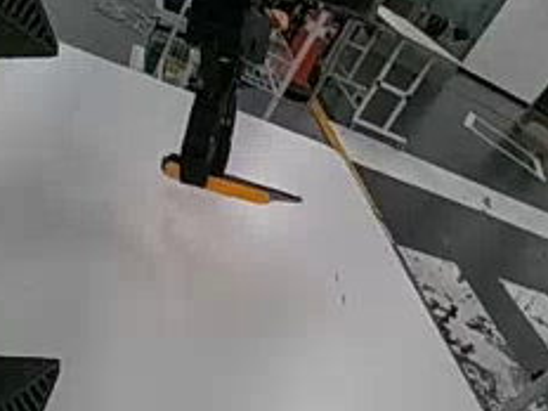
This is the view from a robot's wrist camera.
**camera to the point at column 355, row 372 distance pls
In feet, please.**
1.7

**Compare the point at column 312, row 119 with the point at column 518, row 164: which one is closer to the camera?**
point at column 312, row 119

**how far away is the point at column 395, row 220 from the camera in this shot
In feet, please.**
9.2

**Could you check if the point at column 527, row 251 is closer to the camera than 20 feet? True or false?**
true

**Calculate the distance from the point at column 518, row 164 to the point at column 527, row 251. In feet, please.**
7.7

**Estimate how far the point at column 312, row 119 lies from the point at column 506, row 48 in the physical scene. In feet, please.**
14.6

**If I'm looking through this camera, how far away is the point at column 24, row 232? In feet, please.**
1.4

